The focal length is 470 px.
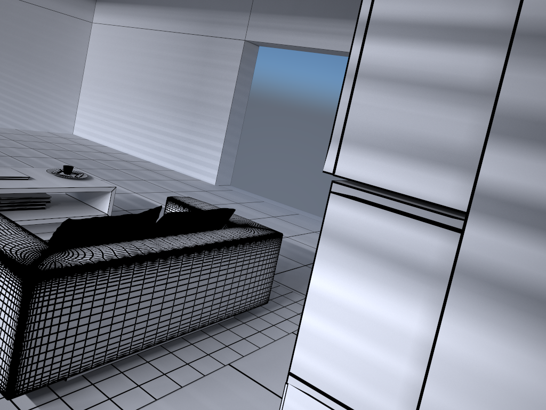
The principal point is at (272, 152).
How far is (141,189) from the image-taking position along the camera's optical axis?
5.84m

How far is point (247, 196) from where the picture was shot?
6.82 metres

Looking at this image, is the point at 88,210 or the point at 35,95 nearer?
the point at 88,210

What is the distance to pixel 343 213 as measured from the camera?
874 mm

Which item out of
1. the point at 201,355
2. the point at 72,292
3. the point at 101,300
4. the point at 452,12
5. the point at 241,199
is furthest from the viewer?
the point at 241,199

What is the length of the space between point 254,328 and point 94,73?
7.51 metres

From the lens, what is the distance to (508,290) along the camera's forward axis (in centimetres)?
55

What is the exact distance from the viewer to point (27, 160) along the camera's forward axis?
19.9 feet

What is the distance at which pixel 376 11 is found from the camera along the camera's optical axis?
0.86m

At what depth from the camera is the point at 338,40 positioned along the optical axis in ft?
20.0

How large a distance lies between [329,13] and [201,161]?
2.95 metres

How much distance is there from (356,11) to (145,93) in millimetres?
4026

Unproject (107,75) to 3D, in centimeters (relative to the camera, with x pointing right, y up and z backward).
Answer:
(-311, 145, -882)

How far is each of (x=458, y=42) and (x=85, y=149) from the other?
788 centimetres

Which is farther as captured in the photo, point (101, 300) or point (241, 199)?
point (241, 199)

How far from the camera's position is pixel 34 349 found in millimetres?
1738

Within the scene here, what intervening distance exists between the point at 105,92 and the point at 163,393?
761 centimetres

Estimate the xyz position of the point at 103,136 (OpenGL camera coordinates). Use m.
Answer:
(-3.18, 0.29, -8.81)

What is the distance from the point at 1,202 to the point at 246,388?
237 centimetres

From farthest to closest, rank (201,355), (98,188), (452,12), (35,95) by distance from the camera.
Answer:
(35,95)
(98,188)
(201,355)
(452,12)

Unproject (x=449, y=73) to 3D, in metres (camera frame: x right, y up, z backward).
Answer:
(0.29, 0.13, -0.78)

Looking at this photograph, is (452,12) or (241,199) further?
(241,199)

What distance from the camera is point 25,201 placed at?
142 inches
